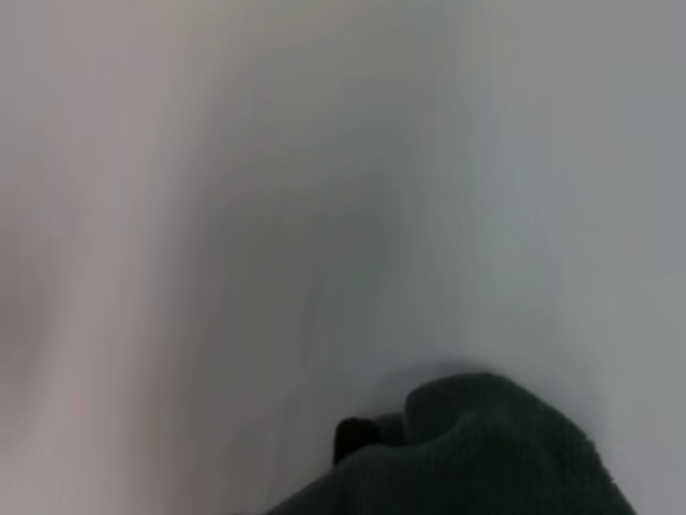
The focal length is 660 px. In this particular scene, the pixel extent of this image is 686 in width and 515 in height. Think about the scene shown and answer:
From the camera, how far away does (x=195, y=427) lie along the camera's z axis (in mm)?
243

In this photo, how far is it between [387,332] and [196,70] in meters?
0.123

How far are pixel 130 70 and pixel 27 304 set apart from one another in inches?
3.78

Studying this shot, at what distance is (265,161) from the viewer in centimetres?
25.3

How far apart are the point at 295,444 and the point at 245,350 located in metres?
0.038

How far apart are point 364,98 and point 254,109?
4.2 centimetres

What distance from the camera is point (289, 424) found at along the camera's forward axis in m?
0.243

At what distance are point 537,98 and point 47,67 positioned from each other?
18.7cm

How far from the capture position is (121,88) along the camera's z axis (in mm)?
256

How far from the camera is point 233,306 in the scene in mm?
248

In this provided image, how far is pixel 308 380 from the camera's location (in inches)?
9.63

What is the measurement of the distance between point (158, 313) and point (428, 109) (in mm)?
127

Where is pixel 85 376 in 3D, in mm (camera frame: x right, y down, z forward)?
(-88, 46, 245)

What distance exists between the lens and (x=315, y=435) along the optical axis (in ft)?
0.795

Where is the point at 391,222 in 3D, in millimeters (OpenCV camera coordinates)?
(25, -11, 250)

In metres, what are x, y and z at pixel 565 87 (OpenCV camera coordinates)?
(0.091, -0.062, 0.254)

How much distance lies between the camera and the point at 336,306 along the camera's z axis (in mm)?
247

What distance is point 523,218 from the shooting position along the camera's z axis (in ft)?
0.816
